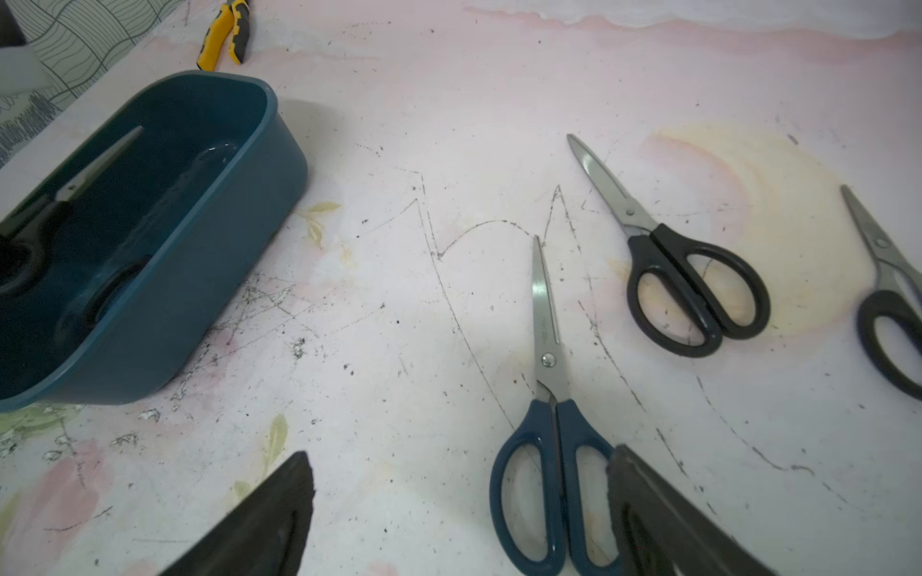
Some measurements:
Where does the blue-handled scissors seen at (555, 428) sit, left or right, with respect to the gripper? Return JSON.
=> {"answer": "right"}
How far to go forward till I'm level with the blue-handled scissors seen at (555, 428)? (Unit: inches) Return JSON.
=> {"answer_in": 2.2}
